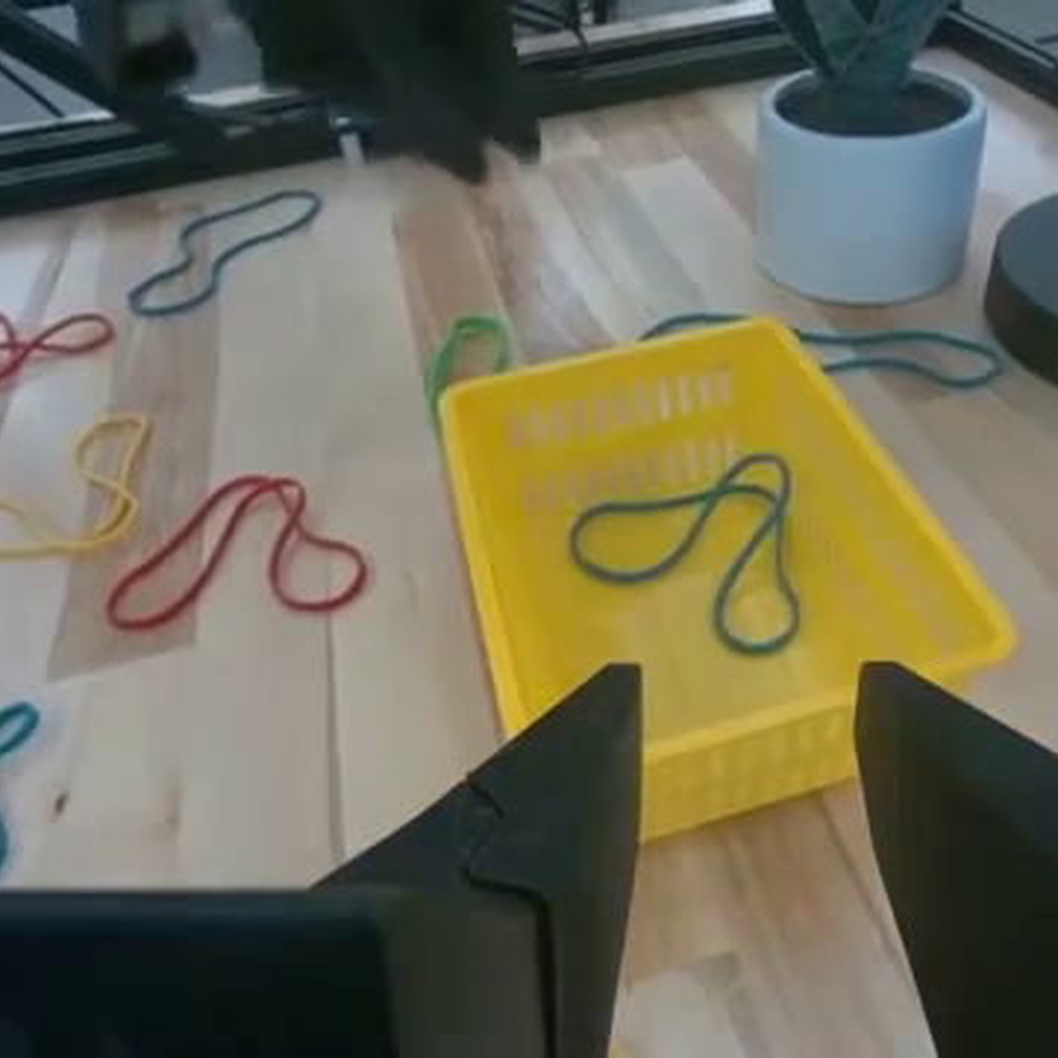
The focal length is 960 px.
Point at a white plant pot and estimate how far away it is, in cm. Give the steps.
Pixel: (865, 195)
Opposite edges: (759, 186), (974, 186)
Size in the image = 974 - 759 = 215 px
Actual size ≈ 9.2 cm
Depth = focal length * actual size / size in the image = 960 * 9.2 / 215 = 41.1 cm
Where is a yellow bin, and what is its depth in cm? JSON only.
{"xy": [621, 424], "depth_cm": 31.4}
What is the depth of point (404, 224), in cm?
52.5
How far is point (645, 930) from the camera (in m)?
0.228
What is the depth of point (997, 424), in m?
0.359
